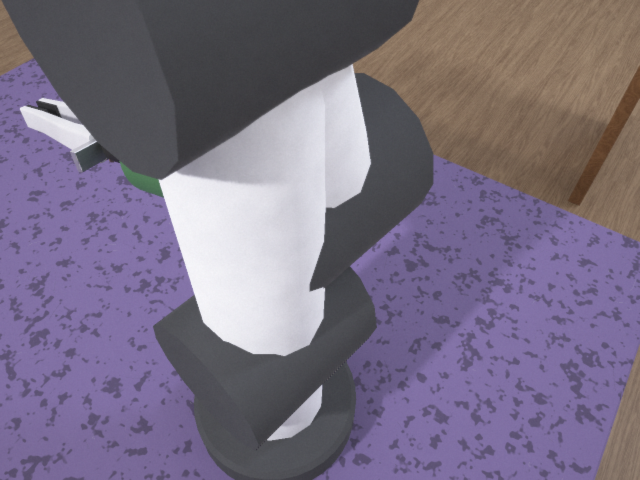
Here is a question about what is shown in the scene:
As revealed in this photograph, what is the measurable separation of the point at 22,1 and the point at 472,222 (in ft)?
1.66

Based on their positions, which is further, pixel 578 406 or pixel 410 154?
pixel 578 406

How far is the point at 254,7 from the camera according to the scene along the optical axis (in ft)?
0.45

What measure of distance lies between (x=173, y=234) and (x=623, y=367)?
1.511ft

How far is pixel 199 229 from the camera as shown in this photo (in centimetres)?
22.6

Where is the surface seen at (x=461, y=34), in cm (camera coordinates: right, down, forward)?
(54.5, -79.2, 206.7)

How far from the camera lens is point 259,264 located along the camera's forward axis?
0.790 feet

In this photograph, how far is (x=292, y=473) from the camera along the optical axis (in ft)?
1.29

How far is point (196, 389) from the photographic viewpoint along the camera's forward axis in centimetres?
35.6

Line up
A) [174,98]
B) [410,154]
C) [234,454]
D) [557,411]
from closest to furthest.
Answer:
[174,98]
[410,154]
[234,454]
[557,411]

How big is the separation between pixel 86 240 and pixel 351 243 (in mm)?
392

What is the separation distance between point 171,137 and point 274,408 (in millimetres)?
206

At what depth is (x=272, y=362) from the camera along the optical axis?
30.4 cm

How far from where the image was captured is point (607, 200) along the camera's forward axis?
1.51 m

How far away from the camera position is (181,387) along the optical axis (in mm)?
470

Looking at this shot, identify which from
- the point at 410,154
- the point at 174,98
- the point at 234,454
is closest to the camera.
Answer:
the point at 174,98

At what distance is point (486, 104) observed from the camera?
178.5 cm

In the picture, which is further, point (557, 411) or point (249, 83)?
point (557, 411)

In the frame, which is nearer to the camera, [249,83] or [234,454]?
[249,83]

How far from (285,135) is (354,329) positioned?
0.583 ft

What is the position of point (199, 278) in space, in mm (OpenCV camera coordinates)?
(-59, 19, 262)

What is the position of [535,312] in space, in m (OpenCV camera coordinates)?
(0.210, 0.071, 0.523)

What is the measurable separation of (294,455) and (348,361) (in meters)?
0.11
